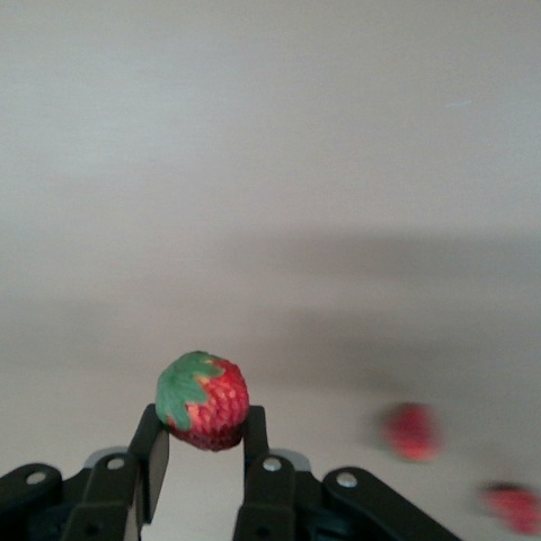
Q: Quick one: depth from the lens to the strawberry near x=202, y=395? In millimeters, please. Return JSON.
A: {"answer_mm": 141}
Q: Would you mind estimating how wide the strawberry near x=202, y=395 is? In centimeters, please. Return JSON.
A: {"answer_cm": 3.1}
